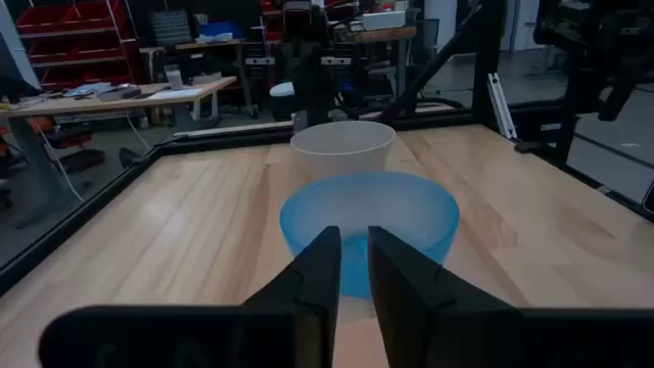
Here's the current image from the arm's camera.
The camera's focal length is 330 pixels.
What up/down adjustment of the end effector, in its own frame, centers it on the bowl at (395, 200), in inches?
3.3 in down.
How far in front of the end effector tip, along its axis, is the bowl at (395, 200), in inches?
9.7 in.
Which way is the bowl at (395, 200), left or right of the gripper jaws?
Right.
